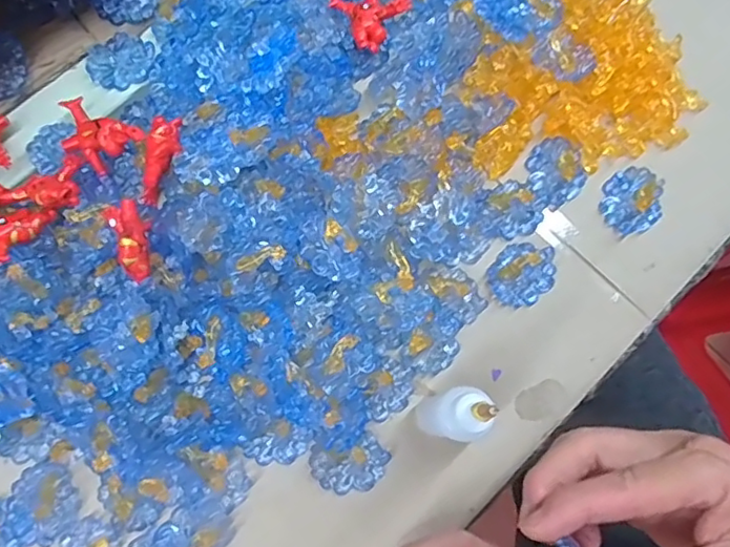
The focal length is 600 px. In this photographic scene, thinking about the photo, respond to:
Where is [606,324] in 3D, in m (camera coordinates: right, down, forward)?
(0.127, 0.027, 0.320)

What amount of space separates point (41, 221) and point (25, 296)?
4.0cm

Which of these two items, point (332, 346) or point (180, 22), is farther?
point (180, 22)

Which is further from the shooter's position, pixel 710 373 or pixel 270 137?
pixel 710 373

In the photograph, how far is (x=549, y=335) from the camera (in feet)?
1.050

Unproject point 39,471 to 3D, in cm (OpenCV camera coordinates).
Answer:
(-16.1, 9.8, 29.3)

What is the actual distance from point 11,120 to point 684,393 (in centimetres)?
47.4

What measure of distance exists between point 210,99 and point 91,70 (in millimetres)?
70

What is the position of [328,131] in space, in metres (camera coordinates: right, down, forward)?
(-0.021, -0.080, 0.337)

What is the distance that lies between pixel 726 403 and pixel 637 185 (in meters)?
0.672

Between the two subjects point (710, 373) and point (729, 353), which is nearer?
point (710, 373)

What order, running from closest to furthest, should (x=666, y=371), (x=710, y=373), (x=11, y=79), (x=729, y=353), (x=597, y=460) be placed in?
1. (x=597, y=460)
2. (x=11, y=79)
3. (x=666, y=371)
4. (x=710, y=373)
5. (x=729, y=353)

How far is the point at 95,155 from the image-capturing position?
12.45 inches

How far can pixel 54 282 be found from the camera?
30.4 centimetres

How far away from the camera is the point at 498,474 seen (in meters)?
0.302

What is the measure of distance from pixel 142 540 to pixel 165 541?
0.018 metres

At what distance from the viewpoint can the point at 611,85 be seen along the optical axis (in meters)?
0.337

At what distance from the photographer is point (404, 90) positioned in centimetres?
32.4

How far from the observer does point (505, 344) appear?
31.9 centimetres

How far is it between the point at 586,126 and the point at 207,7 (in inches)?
8.83

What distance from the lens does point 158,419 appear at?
0.291 meters

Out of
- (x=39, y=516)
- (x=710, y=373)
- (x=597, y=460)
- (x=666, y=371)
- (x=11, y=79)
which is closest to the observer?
(x=597, y=460)

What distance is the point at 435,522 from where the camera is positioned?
11.68 inches
